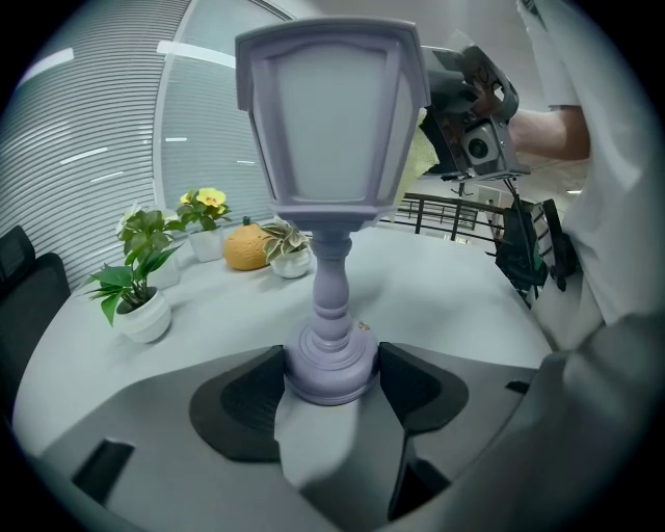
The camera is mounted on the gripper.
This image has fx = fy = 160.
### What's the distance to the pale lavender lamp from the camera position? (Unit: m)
0.033 metres

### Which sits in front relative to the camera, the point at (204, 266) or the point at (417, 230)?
the point at (204, 266)

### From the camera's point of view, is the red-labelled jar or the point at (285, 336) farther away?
red-labelled jar not visible

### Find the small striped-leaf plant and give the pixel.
(287, 246)

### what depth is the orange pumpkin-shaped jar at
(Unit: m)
0.236 metres

